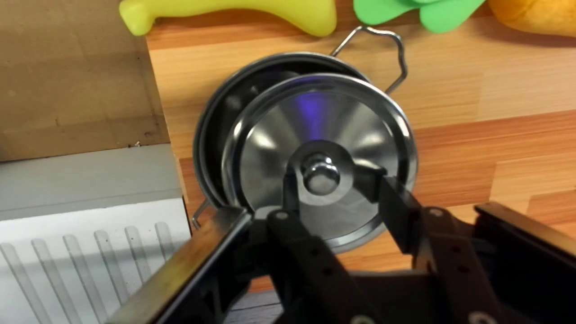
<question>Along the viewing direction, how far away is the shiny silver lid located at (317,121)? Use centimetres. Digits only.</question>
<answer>15.8</answer>
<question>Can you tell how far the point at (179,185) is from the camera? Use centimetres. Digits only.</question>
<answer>23.1</answer>
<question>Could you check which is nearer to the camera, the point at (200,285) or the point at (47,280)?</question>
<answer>point at (200,285)</answer>
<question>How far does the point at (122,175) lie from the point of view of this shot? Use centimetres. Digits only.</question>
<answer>25.6</answer>
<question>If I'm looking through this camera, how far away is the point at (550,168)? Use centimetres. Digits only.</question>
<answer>22.6</answer>
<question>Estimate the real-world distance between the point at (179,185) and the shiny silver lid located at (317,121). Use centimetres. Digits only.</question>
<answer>12.2</answer>
